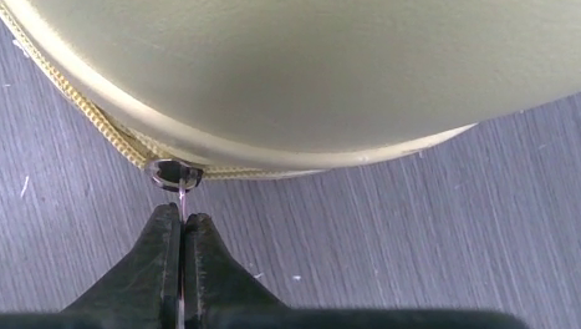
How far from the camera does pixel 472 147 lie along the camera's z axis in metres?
0.302

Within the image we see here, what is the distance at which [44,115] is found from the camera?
0.233m

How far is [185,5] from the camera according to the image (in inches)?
2.68

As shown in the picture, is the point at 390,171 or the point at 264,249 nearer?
the point at 264,249

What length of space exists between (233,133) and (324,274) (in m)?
0.192

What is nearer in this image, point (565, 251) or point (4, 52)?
point (4, 52)

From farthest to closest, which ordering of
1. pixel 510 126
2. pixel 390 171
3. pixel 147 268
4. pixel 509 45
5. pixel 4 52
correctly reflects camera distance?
pixel 510 126, pixel 390 171, pixel 4 52, pixel 147 268, pixel 509 45

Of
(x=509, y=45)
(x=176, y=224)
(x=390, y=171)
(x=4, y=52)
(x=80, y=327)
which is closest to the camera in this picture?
(x=80, y=327)

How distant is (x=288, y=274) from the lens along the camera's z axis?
0.876 ft

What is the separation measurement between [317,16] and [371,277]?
22.9 centimetres

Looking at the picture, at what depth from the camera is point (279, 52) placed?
7.2cm

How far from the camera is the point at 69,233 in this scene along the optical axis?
235 millimetres

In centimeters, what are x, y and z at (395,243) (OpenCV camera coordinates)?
(5.1, 4.0, 28.6)

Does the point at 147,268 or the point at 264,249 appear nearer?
the point at 147,268

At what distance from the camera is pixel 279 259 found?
0.872ft

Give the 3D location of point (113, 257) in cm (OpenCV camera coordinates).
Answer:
(-8.2, 4.3, 24.1)

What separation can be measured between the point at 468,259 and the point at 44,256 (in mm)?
213

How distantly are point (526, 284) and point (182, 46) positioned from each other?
283 mm

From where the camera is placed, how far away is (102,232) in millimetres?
240

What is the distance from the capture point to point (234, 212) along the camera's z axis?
0.853 feet

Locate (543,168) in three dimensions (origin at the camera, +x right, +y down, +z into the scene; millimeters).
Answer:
(132, 2, 315)

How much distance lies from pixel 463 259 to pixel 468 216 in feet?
0.074

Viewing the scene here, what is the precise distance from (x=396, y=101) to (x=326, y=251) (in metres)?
0.201
